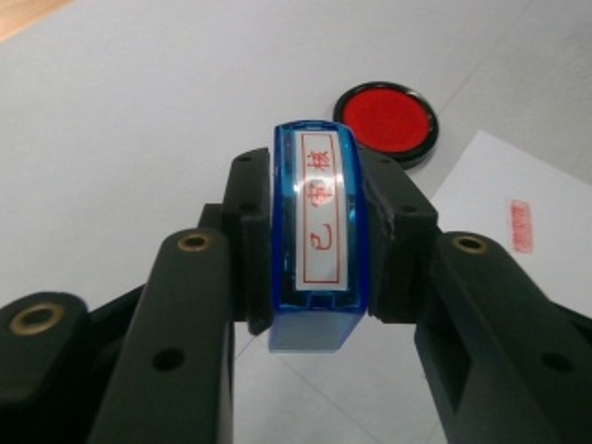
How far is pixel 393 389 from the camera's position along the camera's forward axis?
193 millimetres

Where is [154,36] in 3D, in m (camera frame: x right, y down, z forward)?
(-0.112, -0.146, 0.311)

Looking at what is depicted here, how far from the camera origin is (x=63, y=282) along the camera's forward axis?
0.691 ft

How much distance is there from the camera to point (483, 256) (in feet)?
0.252

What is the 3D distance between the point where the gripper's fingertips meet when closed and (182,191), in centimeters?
15.2

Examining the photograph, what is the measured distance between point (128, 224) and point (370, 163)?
16.9 centimetres

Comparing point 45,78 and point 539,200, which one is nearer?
point 539,200

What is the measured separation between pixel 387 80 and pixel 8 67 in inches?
11.03

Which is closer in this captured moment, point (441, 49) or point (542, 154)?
point (542, 154)

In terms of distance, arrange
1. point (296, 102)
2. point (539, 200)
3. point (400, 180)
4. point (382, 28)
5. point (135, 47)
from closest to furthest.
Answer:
point (400, 180) < point (539, 200) < point (296, 102) < point (135, 47) < point (382, 28)

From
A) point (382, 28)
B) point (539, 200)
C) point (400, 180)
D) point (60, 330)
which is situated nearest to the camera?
point (60, 330)

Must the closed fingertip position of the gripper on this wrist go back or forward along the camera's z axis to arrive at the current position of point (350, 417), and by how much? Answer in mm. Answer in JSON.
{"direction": "forward", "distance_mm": 79}

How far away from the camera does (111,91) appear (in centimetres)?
28.0

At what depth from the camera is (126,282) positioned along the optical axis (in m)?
0.213

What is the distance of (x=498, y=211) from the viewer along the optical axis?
0.246 m

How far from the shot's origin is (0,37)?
12.15 inches

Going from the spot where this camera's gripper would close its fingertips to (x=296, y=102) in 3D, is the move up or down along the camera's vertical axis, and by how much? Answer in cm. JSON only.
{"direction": "up", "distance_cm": 7.9}

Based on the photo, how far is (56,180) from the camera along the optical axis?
0.792 ft

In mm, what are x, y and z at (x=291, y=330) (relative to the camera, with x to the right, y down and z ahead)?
(-1, 28, 106)

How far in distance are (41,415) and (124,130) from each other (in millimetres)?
245

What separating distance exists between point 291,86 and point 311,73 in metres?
0.021

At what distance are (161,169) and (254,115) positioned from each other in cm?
7.3

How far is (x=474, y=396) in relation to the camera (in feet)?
0.212

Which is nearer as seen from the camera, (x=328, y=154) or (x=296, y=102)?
(x=328, y=154)

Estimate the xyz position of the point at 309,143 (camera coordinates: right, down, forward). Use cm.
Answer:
(0.4, -2.1, 10.7)

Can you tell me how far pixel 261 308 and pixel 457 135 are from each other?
23.0 cm

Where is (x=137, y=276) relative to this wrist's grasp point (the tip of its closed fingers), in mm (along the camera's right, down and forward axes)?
(-87, 34, 107)
